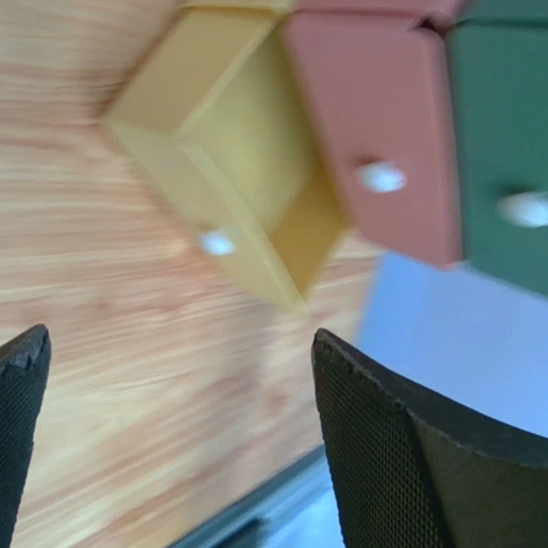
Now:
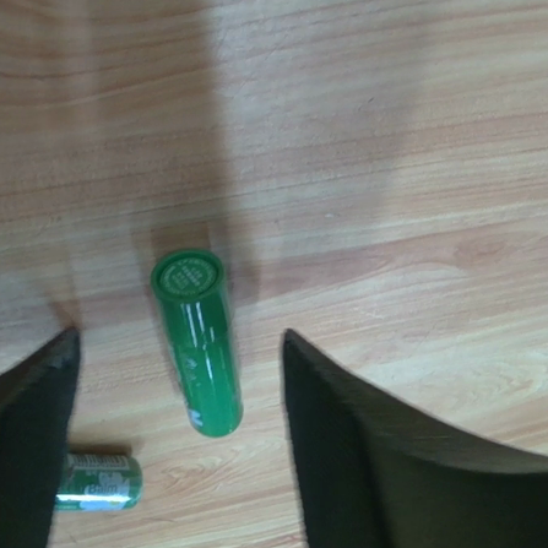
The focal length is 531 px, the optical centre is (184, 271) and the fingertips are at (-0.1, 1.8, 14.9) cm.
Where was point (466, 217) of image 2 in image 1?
[19, 293]
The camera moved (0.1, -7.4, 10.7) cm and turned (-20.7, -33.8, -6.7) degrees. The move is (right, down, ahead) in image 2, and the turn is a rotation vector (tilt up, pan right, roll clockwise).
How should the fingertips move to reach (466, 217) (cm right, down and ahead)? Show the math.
Same point in image 1: (19, 293)
Lens distortion: small
With the camera's turn undone = (19, 293) rotated by (20.7, 33.8, 6.7) degrees = (355, 88)
Shift in y = 88 - 217 = -129 px
Pixels from centre = 88 - 271 = -183 px
Depth = (focal length × move down - pixels from centre × move ahead) / shift = (531 × (-7.4) - (-183) × 10.7) / (-129) = (-3929.4 - (-1958.1)) / (-129) = -1971.3 / (-129) = 15.3 cm
Right of the camera = (x - centre x) × depth / focal length = (466 - 184) × 15.3 / 531 = 8.1 cm
Down from the camera = (y - centre y) × depth / focal length = (217 - 271) × 15.3 / 531 = -1.6 cm
Offset = (right, down, depth) - fingertips = (8.1, -1.6, 15.3) - (-0.1, 1.8, 14.9) = (8.2, -3.4, 0.4) cm
Would closing now pinch that exact spot? no
